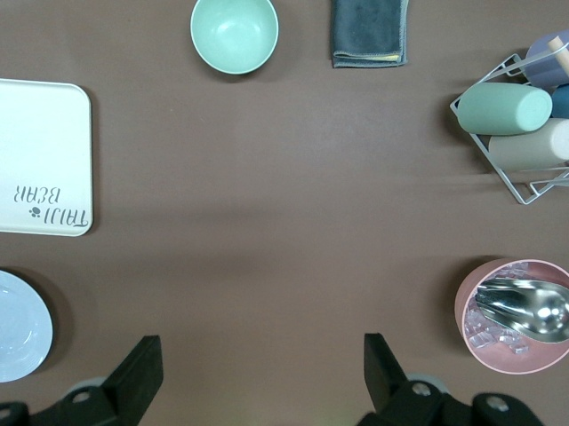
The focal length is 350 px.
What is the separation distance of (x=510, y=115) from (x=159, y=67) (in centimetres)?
54.2

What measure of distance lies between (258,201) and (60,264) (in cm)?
38.8

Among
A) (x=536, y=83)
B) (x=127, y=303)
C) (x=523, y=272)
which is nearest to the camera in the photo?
(x=536, y=83)

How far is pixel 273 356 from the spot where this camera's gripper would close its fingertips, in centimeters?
53.9

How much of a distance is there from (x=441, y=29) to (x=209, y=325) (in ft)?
2.175

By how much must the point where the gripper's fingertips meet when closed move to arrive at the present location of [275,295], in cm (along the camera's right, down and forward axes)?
(-1.1, 9.2, 47.6)

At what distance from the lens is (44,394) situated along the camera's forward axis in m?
0.675

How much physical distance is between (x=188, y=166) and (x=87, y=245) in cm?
24.0

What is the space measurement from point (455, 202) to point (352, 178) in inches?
7.51

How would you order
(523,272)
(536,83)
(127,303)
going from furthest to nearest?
(127,303) → (523,272) → (536,83)

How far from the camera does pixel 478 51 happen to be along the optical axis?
573mm

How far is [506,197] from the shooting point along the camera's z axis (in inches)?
24.01

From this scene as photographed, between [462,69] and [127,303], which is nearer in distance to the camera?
[462,69]

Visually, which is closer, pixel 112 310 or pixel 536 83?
pixel 536 83

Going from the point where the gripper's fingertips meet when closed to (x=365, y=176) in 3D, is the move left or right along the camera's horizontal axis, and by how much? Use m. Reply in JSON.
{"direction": "right", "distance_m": 0.150}

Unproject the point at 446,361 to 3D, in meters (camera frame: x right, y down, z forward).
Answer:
(0.309, 0.284, 0.658)

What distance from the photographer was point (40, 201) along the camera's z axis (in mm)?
614

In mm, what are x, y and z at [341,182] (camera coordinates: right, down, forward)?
(97, -57, 608)

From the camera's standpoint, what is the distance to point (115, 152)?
60.3 cm

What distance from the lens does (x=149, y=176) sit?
60.9cm

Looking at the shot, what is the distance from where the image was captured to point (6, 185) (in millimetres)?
610

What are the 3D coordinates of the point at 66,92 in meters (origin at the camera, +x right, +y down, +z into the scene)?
(-0.379, -0.210, 0.585)

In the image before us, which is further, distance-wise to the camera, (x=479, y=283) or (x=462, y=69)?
(x=462, y=69)

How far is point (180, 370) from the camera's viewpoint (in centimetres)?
66.4

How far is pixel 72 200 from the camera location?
613mm

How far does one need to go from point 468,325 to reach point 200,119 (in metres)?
0.594

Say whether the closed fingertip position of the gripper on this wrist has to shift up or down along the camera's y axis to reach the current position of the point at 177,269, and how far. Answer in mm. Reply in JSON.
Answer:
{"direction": "down", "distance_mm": 42}
